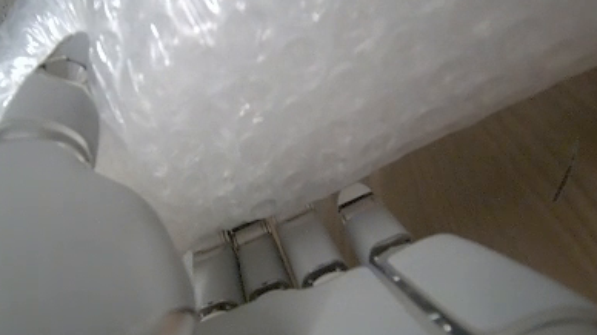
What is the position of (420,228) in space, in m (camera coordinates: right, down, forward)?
(0.089, 0.044, 0.280)

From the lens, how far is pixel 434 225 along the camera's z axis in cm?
27.2

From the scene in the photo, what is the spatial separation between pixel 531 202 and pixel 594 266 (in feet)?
0.16

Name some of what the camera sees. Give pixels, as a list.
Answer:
- roll (359, 45)

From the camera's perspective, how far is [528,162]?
24.8 centimetres

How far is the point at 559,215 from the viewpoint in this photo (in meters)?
0.21

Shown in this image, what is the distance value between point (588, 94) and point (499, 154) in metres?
0.05

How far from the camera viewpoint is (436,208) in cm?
28.1

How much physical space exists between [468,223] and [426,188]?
5.4cm

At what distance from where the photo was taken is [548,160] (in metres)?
0.24

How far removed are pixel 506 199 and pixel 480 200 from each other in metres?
0.02

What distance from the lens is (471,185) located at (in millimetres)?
269

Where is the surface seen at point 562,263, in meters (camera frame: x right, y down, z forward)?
(0.126, 0.045, 0.196)

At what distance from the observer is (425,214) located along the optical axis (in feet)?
0.94

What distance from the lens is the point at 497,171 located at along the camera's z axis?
0.26 meters
